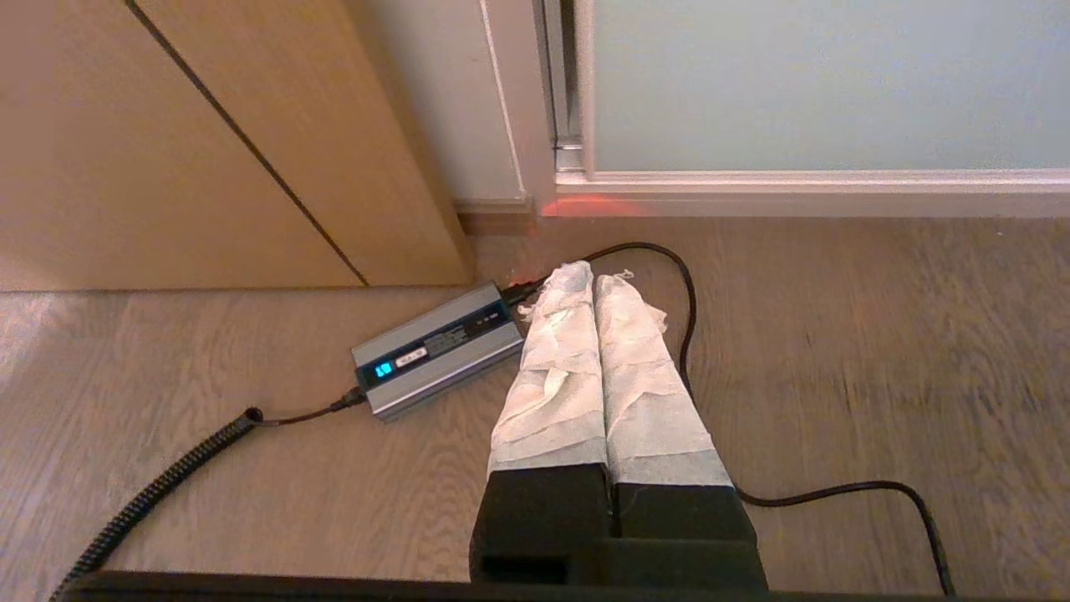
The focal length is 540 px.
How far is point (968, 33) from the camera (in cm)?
55.9
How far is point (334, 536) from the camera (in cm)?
71.3
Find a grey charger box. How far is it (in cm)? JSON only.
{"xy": [462, 337], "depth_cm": 75.5}
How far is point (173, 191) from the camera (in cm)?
62.1
